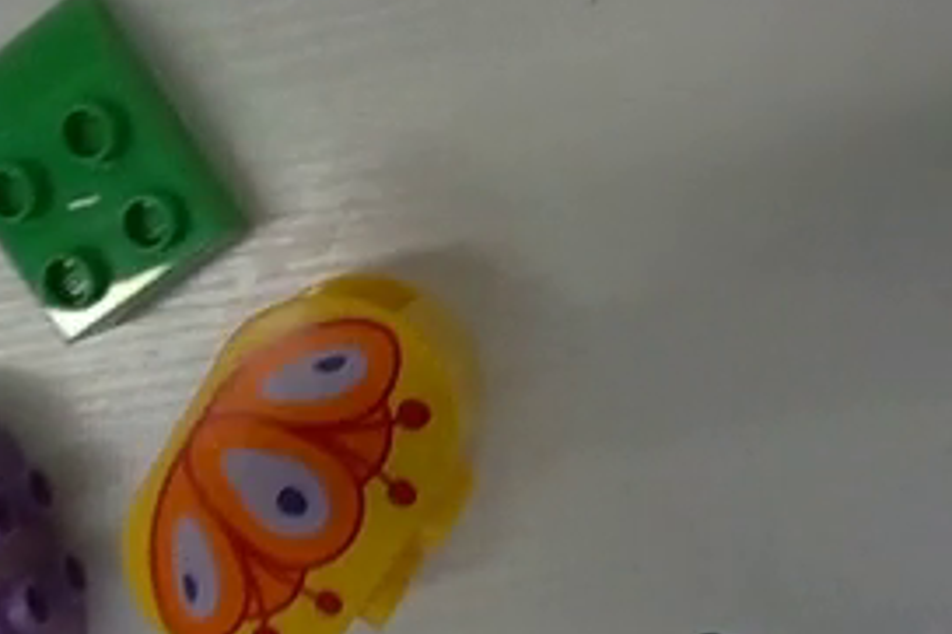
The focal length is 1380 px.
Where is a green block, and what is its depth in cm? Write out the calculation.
Location: (64, 138)
Opposite edges: (4, 50), (162, 290)
Size in the image = sqrt((162 - 4)**2 + (290 - 50)**2) = 287 px
Actual size ~ 4.5 cm
Distance = focal length * actual size / size in the image = 1380 * 4.5 / 287 = 21.6 cm
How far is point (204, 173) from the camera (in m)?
0.218
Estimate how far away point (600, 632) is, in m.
0.234
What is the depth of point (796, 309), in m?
0.216
